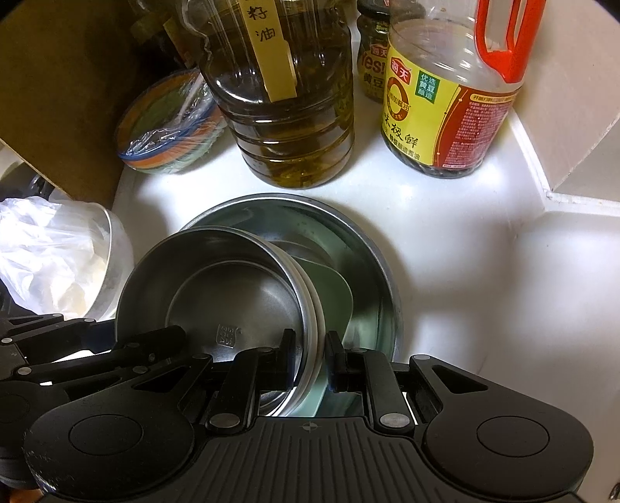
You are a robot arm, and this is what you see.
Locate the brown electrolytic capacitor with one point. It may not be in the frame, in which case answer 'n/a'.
n/a
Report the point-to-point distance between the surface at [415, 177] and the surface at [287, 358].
22.4 centimeters.
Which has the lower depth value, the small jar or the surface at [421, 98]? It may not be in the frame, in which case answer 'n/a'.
The surface at [421, 98].
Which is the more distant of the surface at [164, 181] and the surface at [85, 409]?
The surface at [164, 181].
